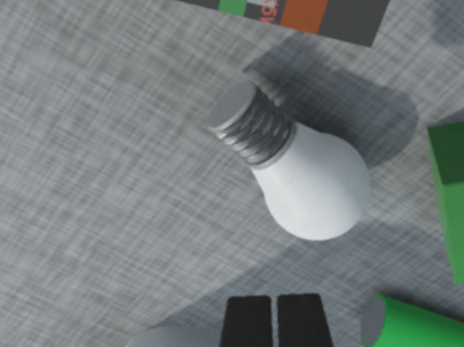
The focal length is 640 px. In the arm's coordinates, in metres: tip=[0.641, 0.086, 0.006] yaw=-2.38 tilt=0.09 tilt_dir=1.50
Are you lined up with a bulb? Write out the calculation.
Bulb: pixel (293, 164)
Going straight down, the gripper lands at: (280, 184)
Offset right in the picture ≈ 0.004 m
Offset up in the picture ≈ 0.006 m
Picture right, in the arm's axes = (cos(yaw), sin(yaw)) = (cos(-2.38), sin(-2.38)) = (-0.724, -0.690)
Picture up, in the arm's axes = (-sin(yaw), cos(yaw)) = (0.690, -0.724)
Move = offset right × picture right + offset up × picture up = 0.004 × (-0.724, -0.690) + 0.006 × (0.690, -0.724) = (0.001, -0.007) m
Target = tip + move = (0.641, 0.086) + (0.001, -0.007) = (0.642, 0.079) m
Length of the move = √(0.001² + (-0.007)²) = 0.007 m
Lined up (within 0.02 m)? 0.007 < 0.02, so yes
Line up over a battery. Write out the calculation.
Battery: pixel (440, 340)
Going straight down, the gripper lands at: (280, 184)
Offset right in the picture ≈ 0.052 m
Offset up in the picture ≈ -0.079 m
Picture right, in the arm's axes = (cos(yaw), sin(yaw)) = (cos(-2.38), sin(-2.38)) = (-0.724, -0.690)
Picture up, in the arm's axes = (-sin(yaw), cos(yaw)) = (0.690, -0.724)
Move = offset right × picture right + offset up × picture up = 0.052 × (-0.724, -0.690) + (-0.079) × (0.690, -0.724) = (-0.092, 0.021) m
Target = tip + move = (0.641, 0.086) + (-0.092, 0.021) = (0.549, 0.107) m
Length of the move = √((-0.092)² + 0.021²) = 0.094 m
Lined up already (within 0.02 m)? 0.094 ≥ 0.02, so no
